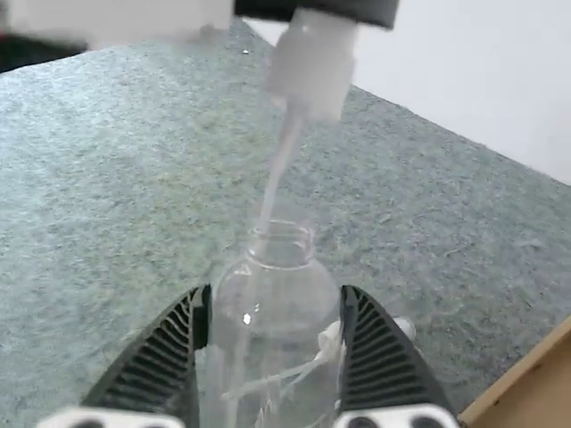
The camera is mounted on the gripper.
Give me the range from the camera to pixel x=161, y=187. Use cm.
34.4 centimetres
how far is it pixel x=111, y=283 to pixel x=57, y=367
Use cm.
6.1 centimetres
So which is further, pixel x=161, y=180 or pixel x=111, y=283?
Pixel x=161, y=180
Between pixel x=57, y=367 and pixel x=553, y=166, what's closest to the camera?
Pixel x=57, y=367
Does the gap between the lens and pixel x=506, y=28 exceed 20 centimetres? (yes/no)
Yes
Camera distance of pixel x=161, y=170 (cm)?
35.7 centimetres
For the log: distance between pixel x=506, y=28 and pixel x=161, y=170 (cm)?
35.8 centimetres
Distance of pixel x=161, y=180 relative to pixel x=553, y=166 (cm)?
40.0 centimetres
